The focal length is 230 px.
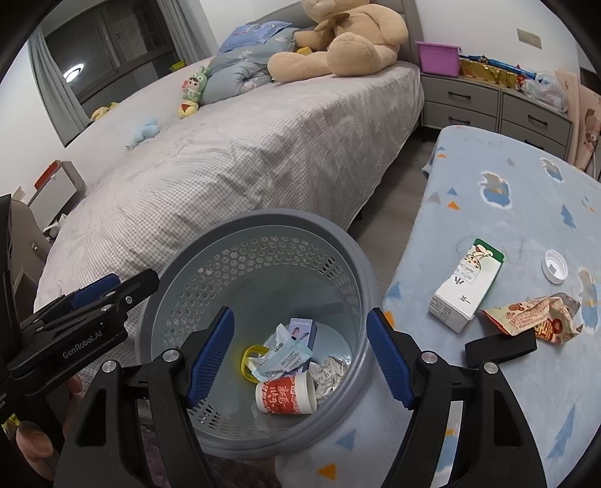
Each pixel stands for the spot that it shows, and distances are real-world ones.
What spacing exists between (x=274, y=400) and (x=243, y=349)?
0.13 meters

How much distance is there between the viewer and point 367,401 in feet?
0.46

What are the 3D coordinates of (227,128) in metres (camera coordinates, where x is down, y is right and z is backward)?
(-0.289, -0.173, -0.467)

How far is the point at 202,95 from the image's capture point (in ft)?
3.90

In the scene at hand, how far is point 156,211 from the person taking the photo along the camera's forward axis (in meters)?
0.31

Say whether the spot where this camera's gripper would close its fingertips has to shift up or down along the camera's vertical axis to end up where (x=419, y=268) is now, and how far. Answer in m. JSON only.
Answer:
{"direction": "up", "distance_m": 0.021}

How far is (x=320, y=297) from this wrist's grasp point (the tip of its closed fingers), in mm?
231

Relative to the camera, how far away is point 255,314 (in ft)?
1.26

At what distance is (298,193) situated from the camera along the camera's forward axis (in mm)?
476

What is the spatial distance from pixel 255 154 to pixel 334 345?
0.38 meters

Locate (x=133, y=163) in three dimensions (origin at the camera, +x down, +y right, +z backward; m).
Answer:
(-0.355, -0.673, -0.697)

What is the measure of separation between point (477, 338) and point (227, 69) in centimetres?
158.3

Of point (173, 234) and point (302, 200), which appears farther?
point (302, 200)

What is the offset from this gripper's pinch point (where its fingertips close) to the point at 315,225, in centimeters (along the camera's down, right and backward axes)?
(-6.2, 1.4, -10.2)

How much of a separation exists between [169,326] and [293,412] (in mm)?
209

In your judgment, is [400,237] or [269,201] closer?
[269,201]

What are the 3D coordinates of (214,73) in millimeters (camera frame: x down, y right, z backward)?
(-1160, -560, -1087)

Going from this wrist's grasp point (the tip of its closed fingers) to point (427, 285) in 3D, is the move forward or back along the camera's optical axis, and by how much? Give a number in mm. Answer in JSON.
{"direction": "forward", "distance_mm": 56}

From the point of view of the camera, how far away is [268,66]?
80.8 cm

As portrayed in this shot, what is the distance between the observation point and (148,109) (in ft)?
3.79

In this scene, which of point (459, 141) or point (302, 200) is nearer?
point (459, 141)

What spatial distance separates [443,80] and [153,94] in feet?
6.18

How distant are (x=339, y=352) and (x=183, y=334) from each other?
0.27 m

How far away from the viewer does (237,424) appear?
7.83 inches

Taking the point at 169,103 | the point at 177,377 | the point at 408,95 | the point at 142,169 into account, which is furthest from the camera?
the point at 169,103

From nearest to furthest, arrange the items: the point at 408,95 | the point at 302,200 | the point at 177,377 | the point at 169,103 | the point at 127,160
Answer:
the point at 177,377 → the point at 302,200 → the point at 408,95 → the point at 127,160 → the point at 169,103

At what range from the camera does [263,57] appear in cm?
97.0
